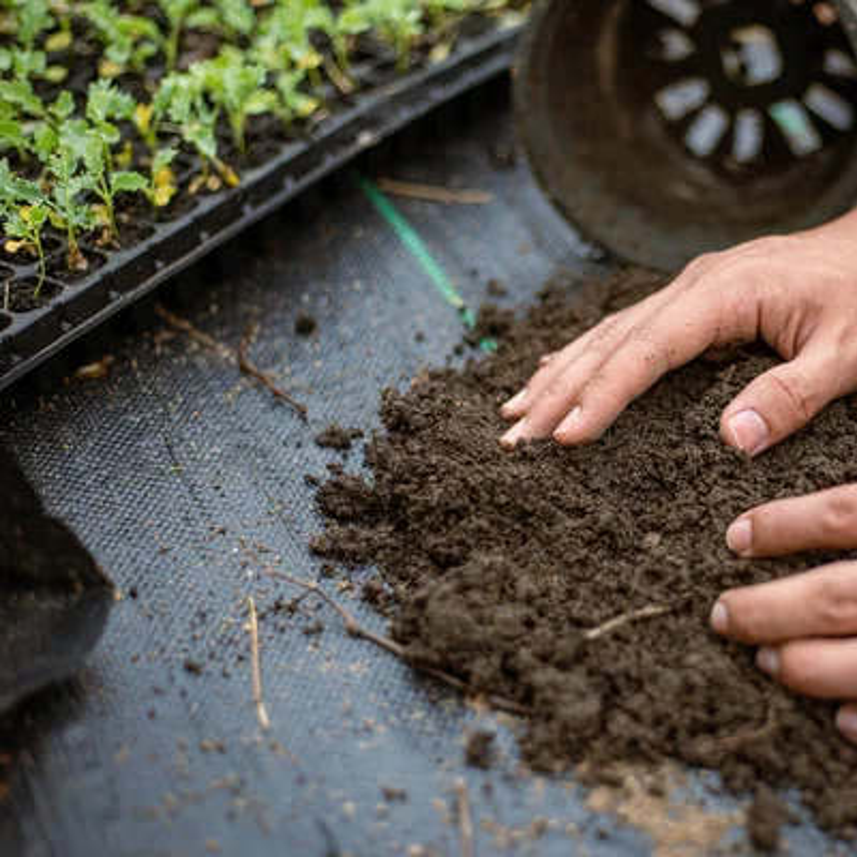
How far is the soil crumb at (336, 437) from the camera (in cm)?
79.1
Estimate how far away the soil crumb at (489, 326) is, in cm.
86.9
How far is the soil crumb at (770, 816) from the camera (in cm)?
64.8
